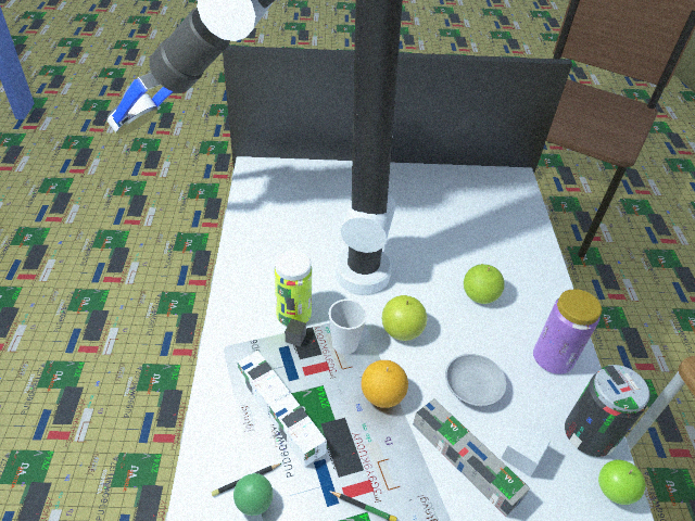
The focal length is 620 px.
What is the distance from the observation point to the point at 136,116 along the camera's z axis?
40.99 inches

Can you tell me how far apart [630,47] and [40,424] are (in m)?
2.309

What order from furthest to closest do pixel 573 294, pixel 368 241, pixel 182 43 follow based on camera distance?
pixel 368 241 > pixel 573 294 > pixel 182 43

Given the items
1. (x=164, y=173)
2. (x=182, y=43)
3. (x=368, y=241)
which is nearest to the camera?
(x=182, y=43)

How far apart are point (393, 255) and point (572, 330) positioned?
39.8 cm

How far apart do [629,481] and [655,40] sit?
1.792 m

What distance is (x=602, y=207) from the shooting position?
87.65 inches

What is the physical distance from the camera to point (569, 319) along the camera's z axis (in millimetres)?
994

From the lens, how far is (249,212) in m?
1.338

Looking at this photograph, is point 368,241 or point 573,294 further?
point 368,241

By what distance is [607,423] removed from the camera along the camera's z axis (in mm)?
916

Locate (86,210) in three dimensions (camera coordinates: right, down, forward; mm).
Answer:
(-1036, -200, 2431)

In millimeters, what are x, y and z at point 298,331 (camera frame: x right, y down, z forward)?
(-87, 124, 1081)

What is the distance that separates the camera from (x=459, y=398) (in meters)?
1.017

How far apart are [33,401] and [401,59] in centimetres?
145.6

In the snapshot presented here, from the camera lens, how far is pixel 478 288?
3.775 feet

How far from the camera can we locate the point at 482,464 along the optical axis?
3.035ft

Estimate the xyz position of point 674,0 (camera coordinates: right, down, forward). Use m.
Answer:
(1.077, -0.856, 2.070)

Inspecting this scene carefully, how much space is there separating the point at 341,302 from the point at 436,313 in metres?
0.207

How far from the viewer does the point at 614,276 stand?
7.691ft

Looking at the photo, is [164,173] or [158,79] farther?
[164,173]

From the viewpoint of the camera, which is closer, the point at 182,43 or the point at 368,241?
the point at 182,43

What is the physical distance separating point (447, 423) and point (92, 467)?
1.184 metres
